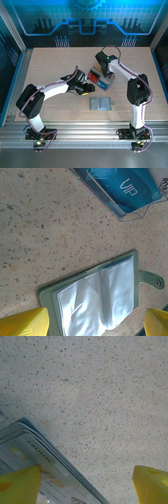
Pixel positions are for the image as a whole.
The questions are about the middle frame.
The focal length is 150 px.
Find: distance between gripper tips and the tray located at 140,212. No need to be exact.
7 inches
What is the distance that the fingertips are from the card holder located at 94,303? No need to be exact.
4 inches
